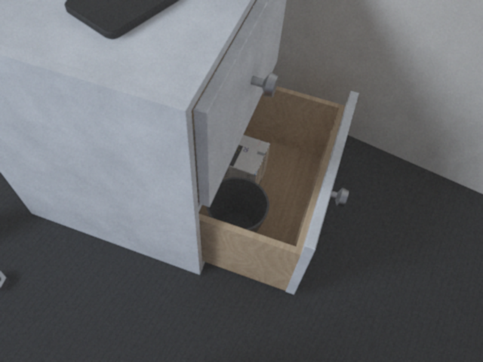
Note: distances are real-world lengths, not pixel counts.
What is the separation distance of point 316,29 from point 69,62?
416 mm

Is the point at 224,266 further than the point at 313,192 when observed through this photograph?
Yes

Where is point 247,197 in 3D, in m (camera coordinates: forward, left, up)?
(0.623, -0.010, -0.024)

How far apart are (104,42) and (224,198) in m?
0.31

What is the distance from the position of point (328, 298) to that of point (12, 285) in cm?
44.9

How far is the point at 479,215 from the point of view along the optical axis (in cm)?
69.6

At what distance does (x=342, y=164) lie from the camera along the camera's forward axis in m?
0.74

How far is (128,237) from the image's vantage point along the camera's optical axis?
0.59 metres

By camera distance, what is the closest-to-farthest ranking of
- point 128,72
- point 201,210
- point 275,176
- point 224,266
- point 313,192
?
1. point 128,72
2. point 313,192
3. point 224,266
4. point 201,210
5. point 275,176

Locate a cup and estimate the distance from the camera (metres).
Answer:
(240, 204), 0.639 metres

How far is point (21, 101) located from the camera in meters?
0.40

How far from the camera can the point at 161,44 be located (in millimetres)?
367

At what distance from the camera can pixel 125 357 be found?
1.800 feet

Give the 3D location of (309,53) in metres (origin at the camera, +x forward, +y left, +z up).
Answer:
(0.685, -0.111, 0.209)

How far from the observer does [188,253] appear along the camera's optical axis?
22.21 inches

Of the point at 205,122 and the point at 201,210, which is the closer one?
the point at 205,122

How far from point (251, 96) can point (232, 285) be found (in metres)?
0.28

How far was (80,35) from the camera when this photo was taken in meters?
0.37
